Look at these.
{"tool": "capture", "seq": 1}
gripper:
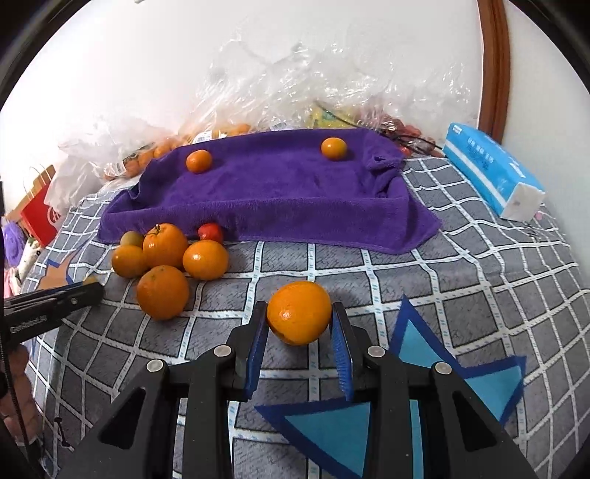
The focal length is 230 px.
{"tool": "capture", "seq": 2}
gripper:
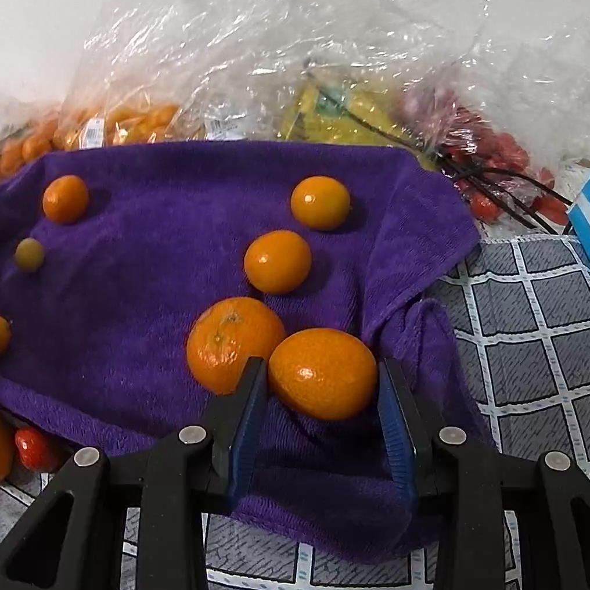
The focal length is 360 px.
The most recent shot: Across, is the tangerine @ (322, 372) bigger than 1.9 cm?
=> Yep.
